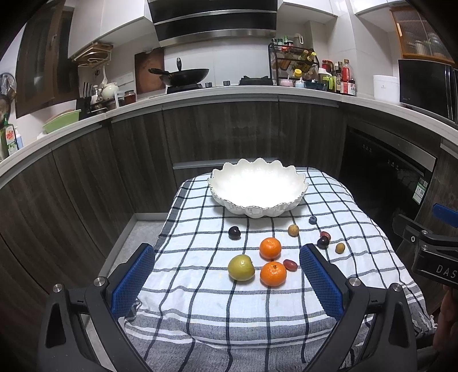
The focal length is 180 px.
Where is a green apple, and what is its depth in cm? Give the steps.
Pixel: (240, 267)
Edge pixels: (228, 273), (252, 263)
Apparent span = sqrt((252 - 228)^2 + (273 - 263)^2) = 26 px
Real span ≈ 4.3 cm
Distance from the camera = focal length * real span / apparent span = 180 * 4.3 / 26 = 29.8 cm
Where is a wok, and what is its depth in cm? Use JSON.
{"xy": [180, 78], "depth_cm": 86.2}
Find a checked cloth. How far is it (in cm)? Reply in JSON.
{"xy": [193, 318], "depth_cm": 22.8}
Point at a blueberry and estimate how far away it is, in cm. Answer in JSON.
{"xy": [234, 233], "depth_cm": 38.3}
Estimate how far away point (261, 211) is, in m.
0.382
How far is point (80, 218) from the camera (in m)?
0.615
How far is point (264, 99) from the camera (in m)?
0.753
